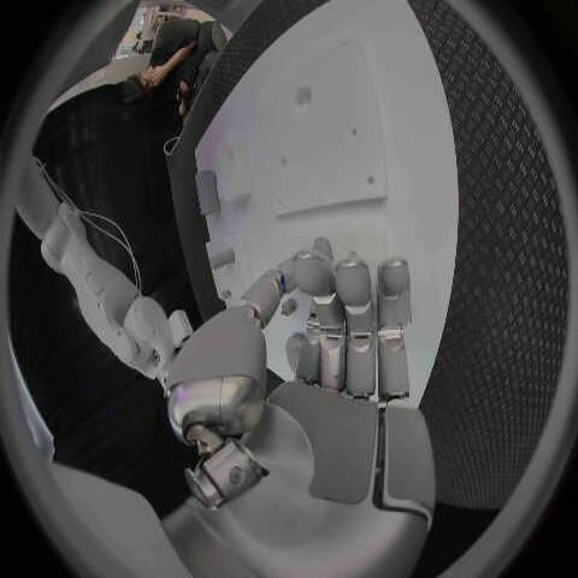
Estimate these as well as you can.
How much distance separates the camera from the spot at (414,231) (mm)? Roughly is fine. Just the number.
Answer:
94
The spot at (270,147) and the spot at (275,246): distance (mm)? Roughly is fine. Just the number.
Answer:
88
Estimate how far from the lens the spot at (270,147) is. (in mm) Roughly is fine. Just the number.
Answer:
143
